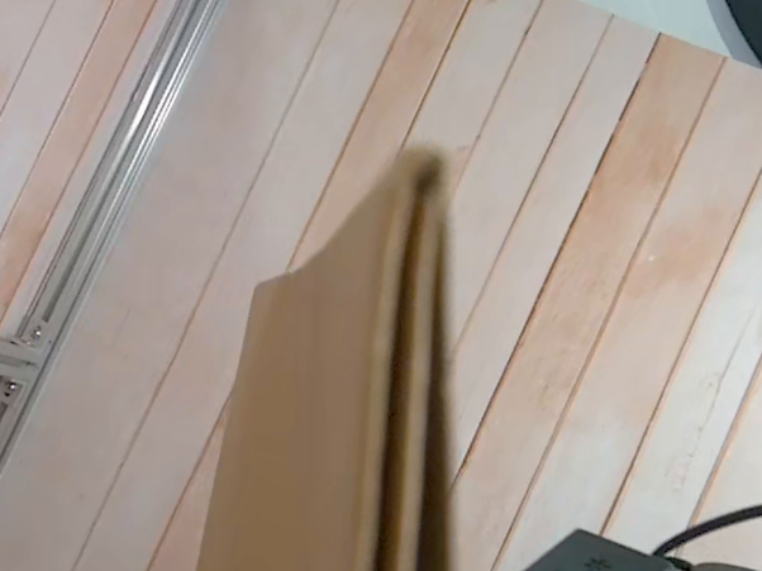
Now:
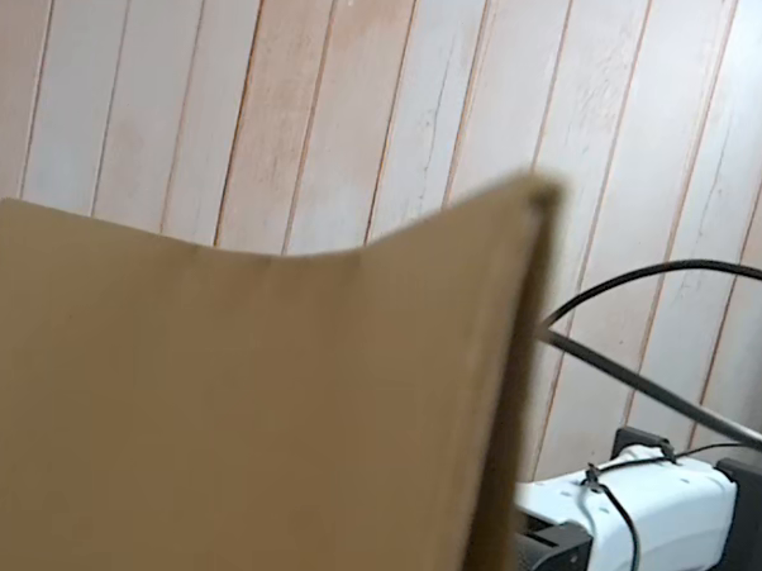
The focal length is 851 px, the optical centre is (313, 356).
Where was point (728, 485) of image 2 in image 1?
out of view
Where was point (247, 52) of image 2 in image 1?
[540, 280]
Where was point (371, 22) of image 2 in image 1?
[668, 278]
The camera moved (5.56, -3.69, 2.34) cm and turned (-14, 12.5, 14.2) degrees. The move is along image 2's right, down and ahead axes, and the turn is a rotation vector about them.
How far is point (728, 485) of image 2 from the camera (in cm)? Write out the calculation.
Same point in image 1: out of view, so can't triangulate
Estimated depth ≈ 48.3 cm
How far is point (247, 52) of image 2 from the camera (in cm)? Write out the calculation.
Same point in image 1: (540, 280)
Lens distortion: small, but non-square pixels can throw off triangulation
Estimated depth ≈ 78.4 cm
